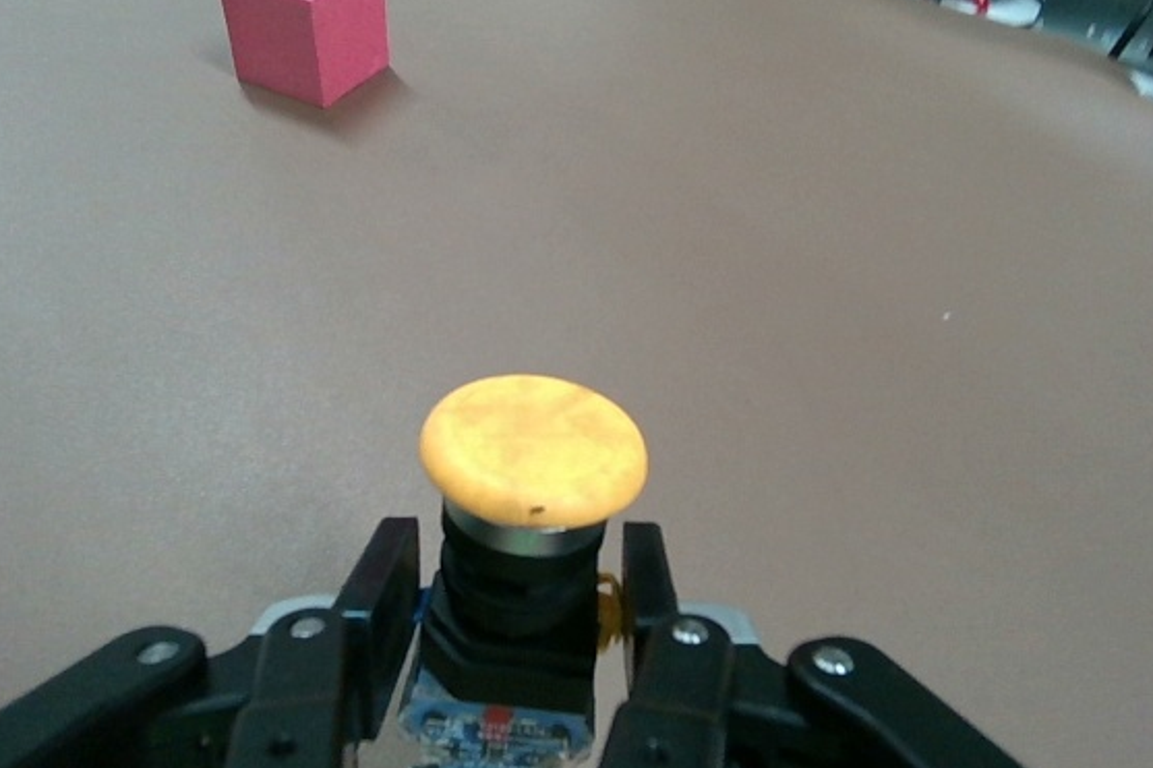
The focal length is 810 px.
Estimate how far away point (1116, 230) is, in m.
0.396
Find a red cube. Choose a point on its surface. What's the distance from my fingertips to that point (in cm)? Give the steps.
Where the fingertips would meet: at (519, 597), depth ≈ 16.4 cm
Red cube: at (303, 5), depth ≈ 38.3 cm
Ahead = object depth - fingertip depth = 38.3 - 16.4 = 21.9 cm
Right of the fingertips ≈ -11.7 cm
Down from the fingertips ≈ -20.1 cm
Distance = sqrt(ahead^2 + right^2 + down^2) = sqrt(21.9^2 + (-11.7)^2 + (-20.1)^2) = 31.9 cm
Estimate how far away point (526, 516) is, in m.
0.121
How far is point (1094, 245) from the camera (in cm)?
38.6
